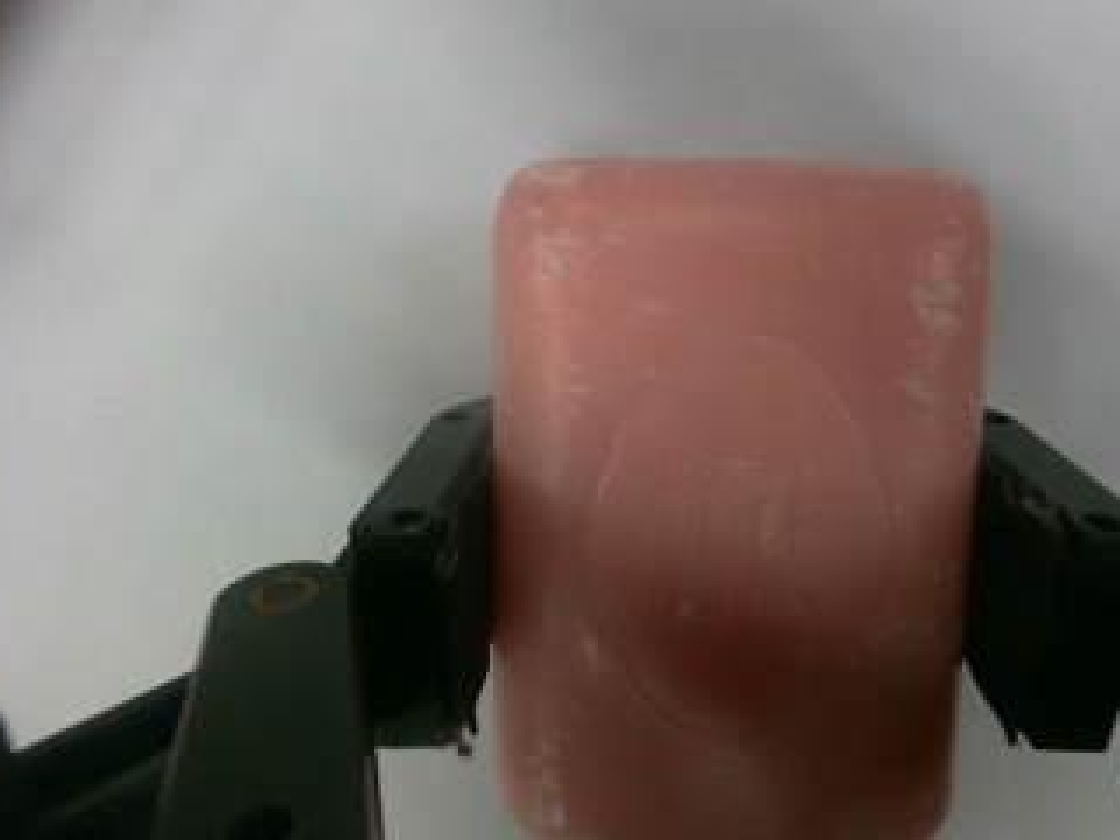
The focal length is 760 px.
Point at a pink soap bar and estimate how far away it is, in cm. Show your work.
Location: (740, 299)
Edge pixels: (497, 497), (970, 505)
Apparent size = √((970 − 497)² + (505 − 497)²) = 473 px
True size ≈ 4.5 cm
Distance from the camera = focal length × true size / apparent size = 760 × 4.5 / 473 = 7.2 cm
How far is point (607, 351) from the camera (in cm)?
6.9
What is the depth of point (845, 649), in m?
0.071
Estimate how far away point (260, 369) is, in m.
0.110
